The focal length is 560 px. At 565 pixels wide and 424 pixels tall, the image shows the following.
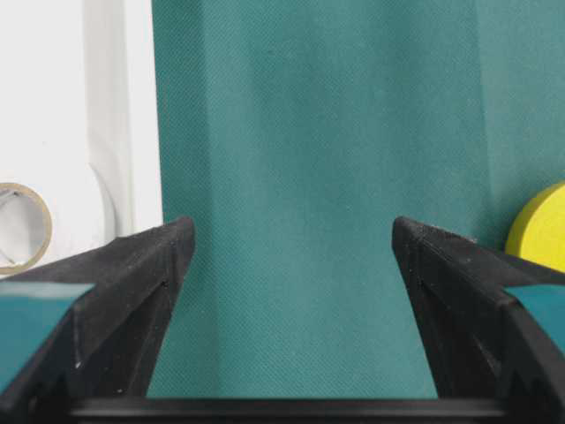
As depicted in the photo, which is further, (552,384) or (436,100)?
(436,100)

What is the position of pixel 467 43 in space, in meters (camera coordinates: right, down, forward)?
(0.084, -0.071, 0.241)

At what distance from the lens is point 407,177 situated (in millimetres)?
238

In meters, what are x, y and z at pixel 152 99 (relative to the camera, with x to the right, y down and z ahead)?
(-0.044, -0.039, 0.204)

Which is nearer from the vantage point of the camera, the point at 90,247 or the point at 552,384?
the point at 552,384

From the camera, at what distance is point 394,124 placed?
24.0 centimetres

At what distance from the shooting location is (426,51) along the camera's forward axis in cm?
24.2

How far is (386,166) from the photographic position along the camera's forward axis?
23.8 cm

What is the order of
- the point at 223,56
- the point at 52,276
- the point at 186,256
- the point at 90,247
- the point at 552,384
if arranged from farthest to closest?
1. the point at 223,56
2. the point at 90,247
3. the point at 186,256
4. the point at 52,276
5. the point at 552,384

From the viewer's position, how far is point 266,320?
0.235m

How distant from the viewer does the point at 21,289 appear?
0.102 meters

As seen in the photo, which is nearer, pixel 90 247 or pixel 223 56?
pixel 90 247

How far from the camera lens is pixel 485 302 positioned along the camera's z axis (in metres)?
0.102

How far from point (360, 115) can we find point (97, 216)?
11.7 cm

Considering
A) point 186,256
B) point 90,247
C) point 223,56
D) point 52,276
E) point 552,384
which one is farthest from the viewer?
point 223,56

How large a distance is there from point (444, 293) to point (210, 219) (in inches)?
5.22

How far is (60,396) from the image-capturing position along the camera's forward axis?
0.090 meters

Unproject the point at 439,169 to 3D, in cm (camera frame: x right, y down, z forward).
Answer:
(7.0, -1.6, 23.8)

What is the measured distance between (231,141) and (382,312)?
9.6cm

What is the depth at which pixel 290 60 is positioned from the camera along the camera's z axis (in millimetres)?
243

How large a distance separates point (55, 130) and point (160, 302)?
13.5cm

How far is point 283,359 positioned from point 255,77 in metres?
0.121

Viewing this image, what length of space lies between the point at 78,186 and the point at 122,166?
2.3 centimetres
